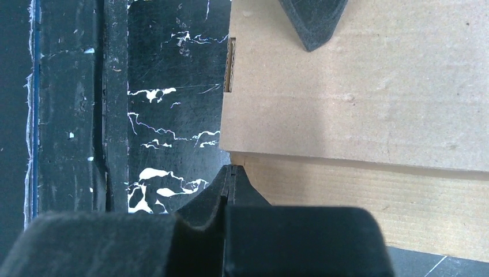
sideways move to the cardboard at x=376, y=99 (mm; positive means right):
68
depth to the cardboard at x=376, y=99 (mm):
113
